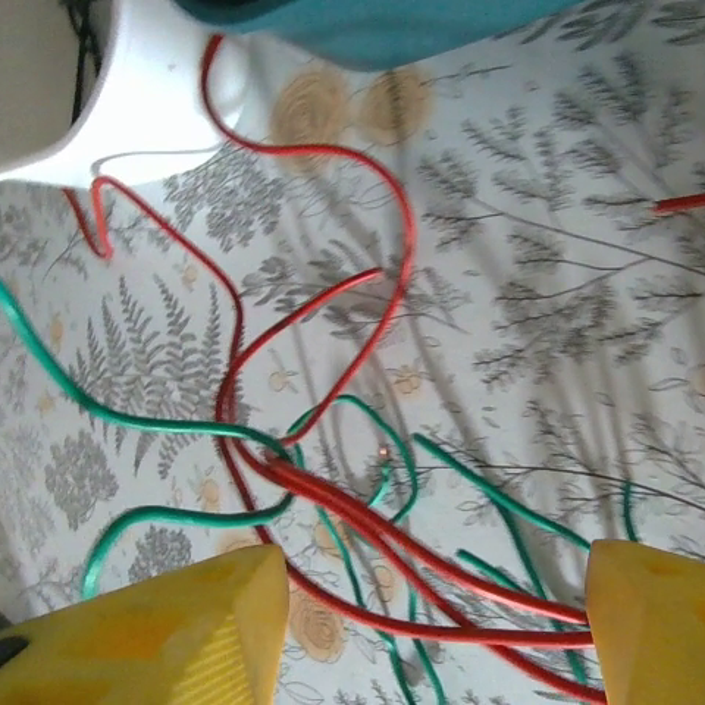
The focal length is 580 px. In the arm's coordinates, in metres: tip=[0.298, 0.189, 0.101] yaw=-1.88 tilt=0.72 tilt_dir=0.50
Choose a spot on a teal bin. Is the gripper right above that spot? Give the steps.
Teal bin: pixel (364, 35)
Spot straight below the gripper: (595, 479)
Error right in the picture ≈ -0.051 m
Error up in the picture ≈ 0.131 m
Picture right, in the arm's axes = (cos(yaw), sin(yaw)) = (cos(-1.88), sin(-1.88)) = (-0.304, -0.953)
Picture up, in the arm's axes = (-sin(yaw), cos(yaw)) = (0.953, -0.304)
Move = error right × picture right + error up × picture up = -0.051 × (-0.304, -0.953) + 0.131 × (0.953, -0.304) = (0.140, 0.009) m
New position = tip + move = (0.298, 0.189) + (0.140, 0.009) = (0.438, 0.198) m
Distance to move = √(0.140² + 0.009²) = 0.140 m
Lined up (within 0.02 m)? 0.140 ≥ 0.02, so no
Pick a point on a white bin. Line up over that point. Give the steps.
White bin: pixel (143, 128)
Spot straight below the gripper: (595, 479)
Error right in the picture ≈ -0.148 m
Error up in the picture ≈ 0.124 m
Picture right, in the arm's axes = (cos(yaw), sin(yaw)) = (cos(-1.88), sin(-1.88)) = (-0.304, -0.953)
Picture up, in the arm's axes = (-sin(yaw), cos(yaw)) = (0.953, -0.304)
Move = error right × picture right + error up × picture up = -0.148 × (-0.304, -0.953) + 0.124 × (0.953, -0.304) = (0.163, 0.103) m
New position = tip + move = (0.298, 0.189) + (0.163, 0.103) = (0.461, 0.292) m
Distance to move = √(0.163² + 0.103²) = 0.193 m
Lined up already (within 0.02 m)? 0.193 ≥ 0.02, so no
